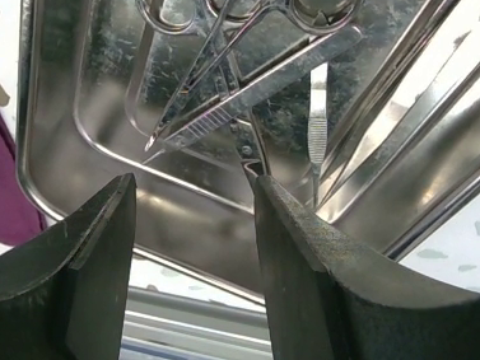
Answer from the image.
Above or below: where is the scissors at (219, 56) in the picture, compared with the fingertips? above
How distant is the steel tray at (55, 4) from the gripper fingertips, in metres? 0.107 m
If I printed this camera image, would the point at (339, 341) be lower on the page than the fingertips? yes
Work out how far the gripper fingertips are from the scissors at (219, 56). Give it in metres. 0.068 m
